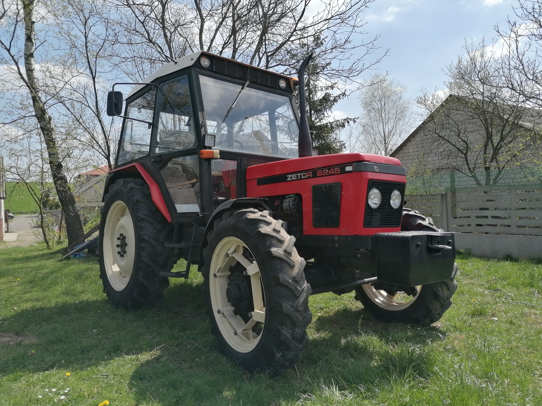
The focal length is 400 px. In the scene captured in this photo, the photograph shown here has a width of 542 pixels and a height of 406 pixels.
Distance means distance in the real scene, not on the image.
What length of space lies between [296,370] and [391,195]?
4.97 feet

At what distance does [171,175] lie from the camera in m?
4.25

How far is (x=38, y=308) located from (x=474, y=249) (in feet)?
25.1

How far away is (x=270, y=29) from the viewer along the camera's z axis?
9.78 m

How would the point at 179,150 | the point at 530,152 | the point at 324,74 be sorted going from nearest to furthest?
the point at 179,150, the point at 324,74, the point at 530,152

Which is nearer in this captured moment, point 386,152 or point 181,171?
point 181,171

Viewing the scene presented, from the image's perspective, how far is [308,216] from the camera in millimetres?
3271

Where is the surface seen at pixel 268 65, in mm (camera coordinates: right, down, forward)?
(-72, -3500, 10172)

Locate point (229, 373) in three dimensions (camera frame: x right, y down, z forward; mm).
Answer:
(-290, 1203, 2824)

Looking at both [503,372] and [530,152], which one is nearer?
[503,372]

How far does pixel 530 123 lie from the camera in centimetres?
1336

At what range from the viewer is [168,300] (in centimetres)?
487

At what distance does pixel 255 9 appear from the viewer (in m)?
9.65

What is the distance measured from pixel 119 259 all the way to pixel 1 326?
1.32 metres

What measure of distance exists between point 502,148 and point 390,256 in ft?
46.0

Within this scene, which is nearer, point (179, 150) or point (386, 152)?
point (179, 150)

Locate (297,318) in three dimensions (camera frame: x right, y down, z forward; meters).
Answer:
(0.17, 0.75, 2.58)

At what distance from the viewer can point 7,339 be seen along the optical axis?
3.76m

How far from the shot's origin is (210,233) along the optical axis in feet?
10.7

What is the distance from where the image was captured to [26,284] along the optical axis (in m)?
6.43

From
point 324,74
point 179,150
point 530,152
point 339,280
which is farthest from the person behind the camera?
point 530,152

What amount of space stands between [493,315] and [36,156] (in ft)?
42.8

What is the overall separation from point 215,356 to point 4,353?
70.6 inches
